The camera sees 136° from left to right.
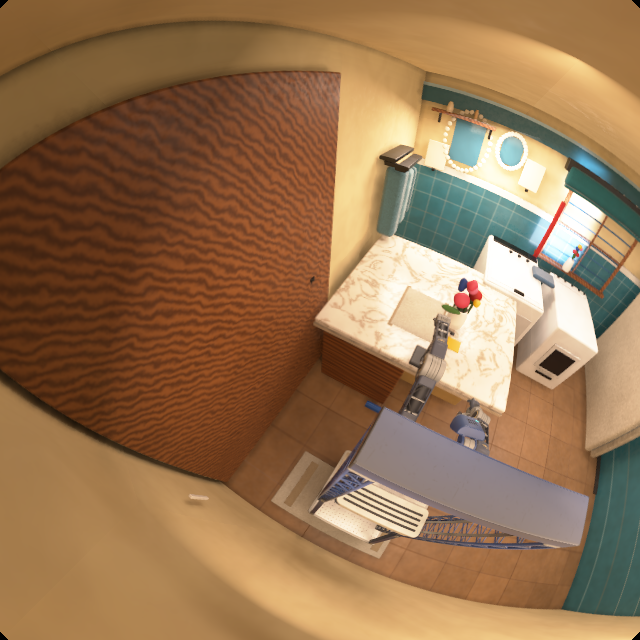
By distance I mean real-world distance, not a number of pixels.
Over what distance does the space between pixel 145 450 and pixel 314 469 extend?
59.79 inches

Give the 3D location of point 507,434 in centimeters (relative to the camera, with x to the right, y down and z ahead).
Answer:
(198.4, 121.2, 218.7)

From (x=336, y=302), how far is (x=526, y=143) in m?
2.79

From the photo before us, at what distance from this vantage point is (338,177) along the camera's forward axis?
1557 millimetres

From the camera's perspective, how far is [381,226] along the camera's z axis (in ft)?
8.07

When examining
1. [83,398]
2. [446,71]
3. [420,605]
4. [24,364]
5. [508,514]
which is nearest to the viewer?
[508,514]

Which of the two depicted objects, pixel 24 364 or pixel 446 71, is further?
pixel 446 71

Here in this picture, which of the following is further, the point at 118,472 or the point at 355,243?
the point at 355,243

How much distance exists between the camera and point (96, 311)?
1.800 feet

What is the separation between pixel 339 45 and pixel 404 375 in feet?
8.79

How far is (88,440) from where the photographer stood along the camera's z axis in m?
0.59

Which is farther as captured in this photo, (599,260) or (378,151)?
(599,260)

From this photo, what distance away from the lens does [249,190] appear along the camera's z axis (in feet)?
2.90

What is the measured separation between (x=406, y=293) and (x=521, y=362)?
1.89 meters

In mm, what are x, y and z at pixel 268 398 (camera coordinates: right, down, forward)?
(-395, 602, 1980)

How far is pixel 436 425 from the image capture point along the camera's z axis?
2.31m

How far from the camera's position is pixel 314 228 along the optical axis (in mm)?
1458

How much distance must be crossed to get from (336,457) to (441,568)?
1477mm

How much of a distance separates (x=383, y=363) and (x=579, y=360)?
7.804 feet

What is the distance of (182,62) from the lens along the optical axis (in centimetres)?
43.0

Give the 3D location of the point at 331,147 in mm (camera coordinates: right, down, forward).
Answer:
(59, -891, 1194)

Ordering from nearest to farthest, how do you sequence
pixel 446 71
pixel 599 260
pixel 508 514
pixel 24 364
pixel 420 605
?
pixel 508 514 < pixel 24 364 < pixel 420 605 < pixel 446 71 < pixel 599 260

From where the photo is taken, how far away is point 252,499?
73.88 inches
